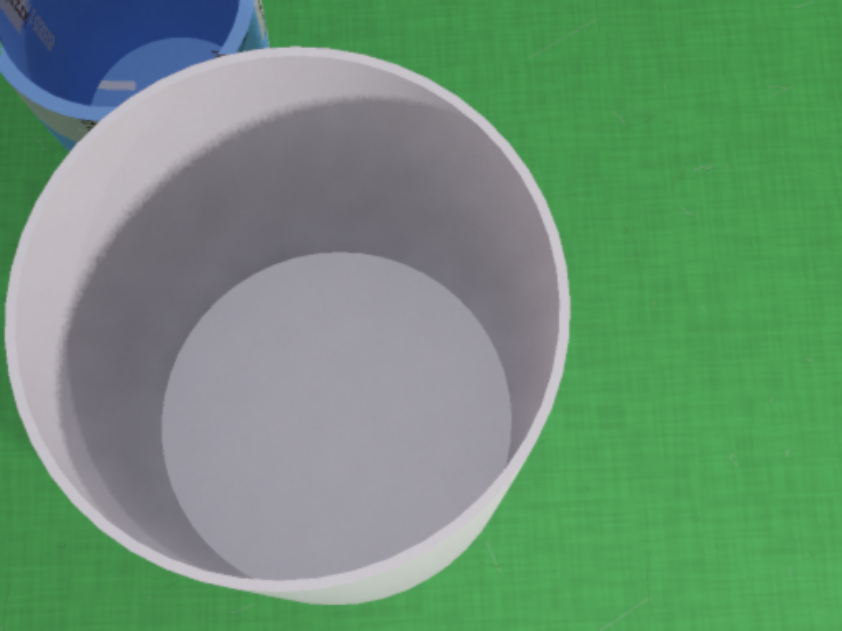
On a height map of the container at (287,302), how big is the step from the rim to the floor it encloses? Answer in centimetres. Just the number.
11.3
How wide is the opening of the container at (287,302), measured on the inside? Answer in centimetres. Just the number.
9.7
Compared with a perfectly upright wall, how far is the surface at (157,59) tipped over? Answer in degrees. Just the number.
90
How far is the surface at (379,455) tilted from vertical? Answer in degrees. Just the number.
90
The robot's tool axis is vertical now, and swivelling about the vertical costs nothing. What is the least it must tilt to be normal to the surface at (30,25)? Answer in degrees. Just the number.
88
